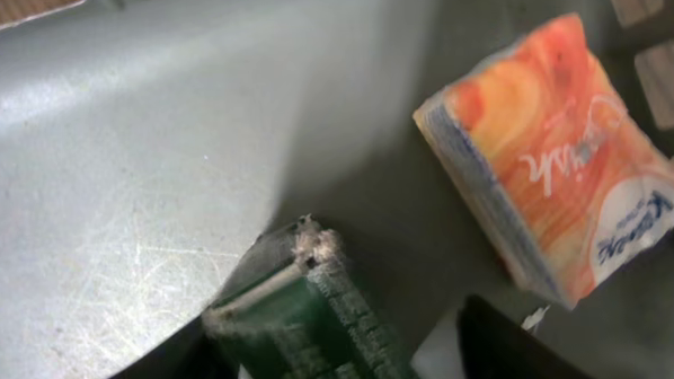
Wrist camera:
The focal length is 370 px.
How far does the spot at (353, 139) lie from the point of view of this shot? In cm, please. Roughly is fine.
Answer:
~12 cm.
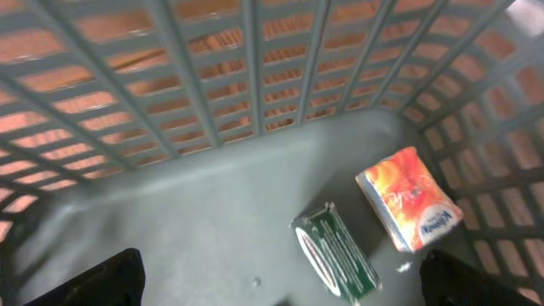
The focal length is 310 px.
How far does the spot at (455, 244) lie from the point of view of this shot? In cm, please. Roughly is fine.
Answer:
~25 cm.
